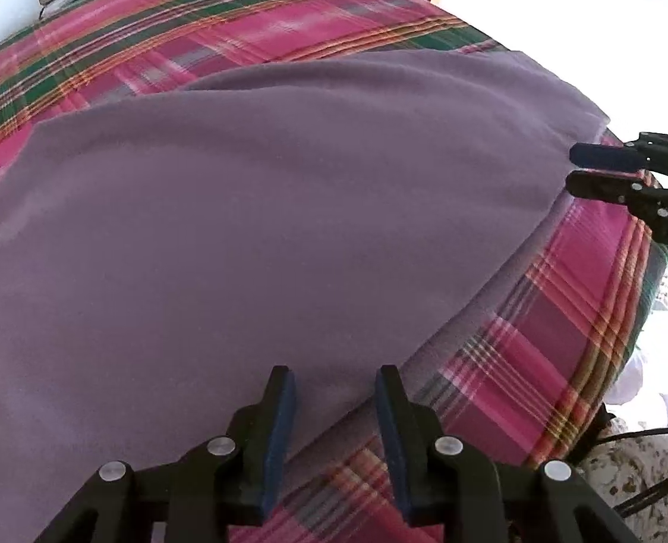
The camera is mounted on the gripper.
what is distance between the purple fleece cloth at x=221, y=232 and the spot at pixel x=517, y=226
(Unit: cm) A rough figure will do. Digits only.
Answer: 15
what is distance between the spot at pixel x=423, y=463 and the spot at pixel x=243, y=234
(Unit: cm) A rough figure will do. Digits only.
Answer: 11
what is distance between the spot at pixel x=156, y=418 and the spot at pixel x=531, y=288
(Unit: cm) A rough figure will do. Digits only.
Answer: 18
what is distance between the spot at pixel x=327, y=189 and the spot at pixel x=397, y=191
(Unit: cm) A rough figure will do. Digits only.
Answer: 3
